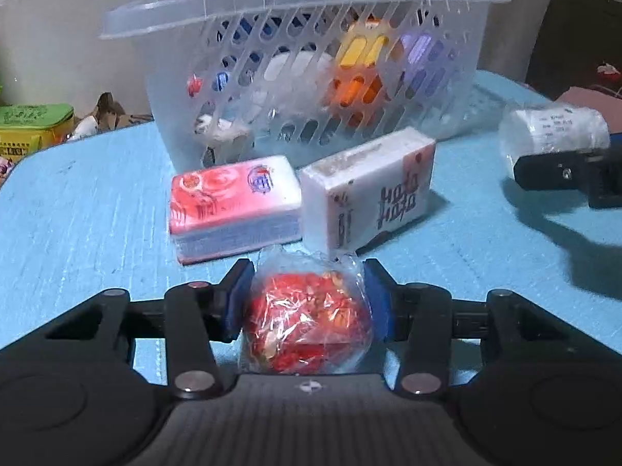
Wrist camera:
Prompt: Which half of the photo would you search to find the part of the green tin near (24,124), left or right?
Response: Left

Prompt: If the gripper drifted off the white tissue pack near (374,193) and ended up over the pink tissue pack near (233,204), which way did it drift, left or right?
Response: Left

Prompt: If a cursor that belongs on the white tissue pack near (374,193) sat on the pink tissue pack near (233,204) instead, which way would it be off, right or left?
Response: Left

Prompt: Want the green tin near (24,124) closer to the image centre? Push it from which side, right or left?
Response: Left

